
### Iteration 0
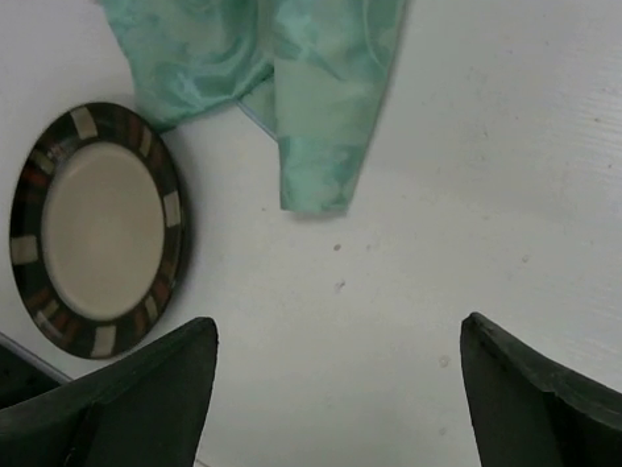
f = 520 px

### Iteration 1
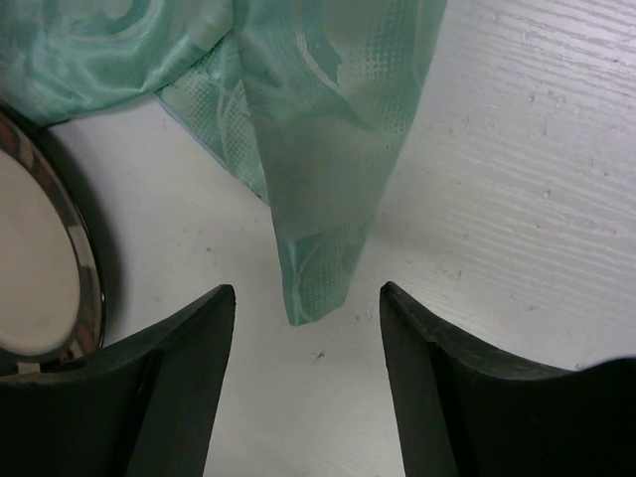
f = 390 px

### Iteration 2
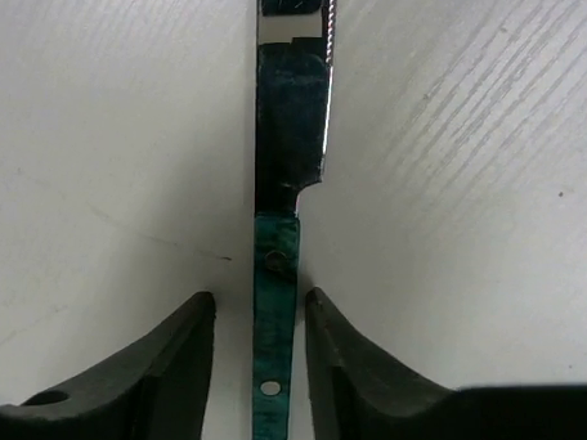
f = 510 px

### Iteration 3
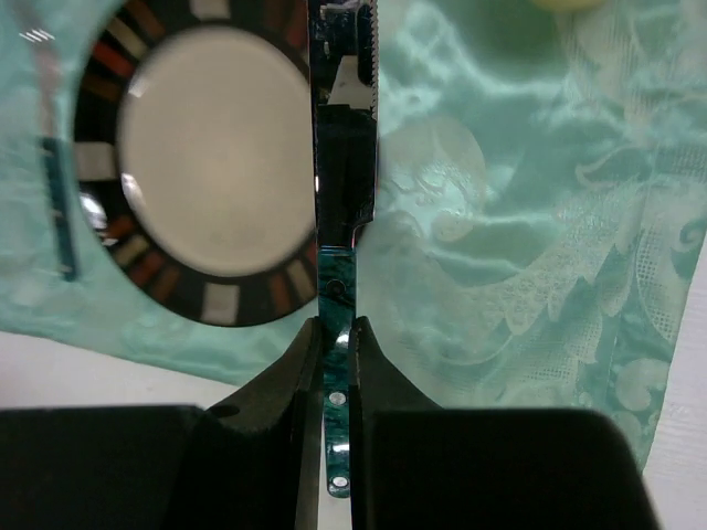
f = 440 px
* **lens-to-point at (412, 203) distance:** 26.1 cm
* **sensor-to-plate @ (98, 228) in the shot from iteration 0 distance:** 48.8 cm
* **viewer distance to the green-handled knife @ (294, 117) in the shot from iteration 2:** 12.6 cm
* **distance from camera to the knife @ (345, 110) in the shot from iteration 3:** 11.0 cm
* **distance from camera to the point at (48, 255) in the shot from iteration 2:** 14.0 cm
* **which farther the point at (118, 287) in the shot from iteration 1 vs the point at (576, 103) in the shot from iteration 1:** the point at (118, 287) in the shot from iteration 1
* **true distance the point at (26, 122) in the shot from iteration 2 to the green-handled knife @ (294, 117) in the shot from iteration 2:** 6.7 cm
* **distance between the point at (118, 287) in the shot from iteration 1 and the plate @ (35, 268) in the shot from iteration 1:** 6.5 cm
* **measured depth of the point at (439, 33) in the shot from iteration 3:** 24.0 cm
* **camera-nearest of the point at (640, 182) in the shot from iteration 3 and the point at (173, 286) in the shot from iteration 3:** the point at (640, 182) in the shot from iteration 3
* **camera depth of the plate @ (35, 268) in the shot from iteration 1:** 26.8 cm
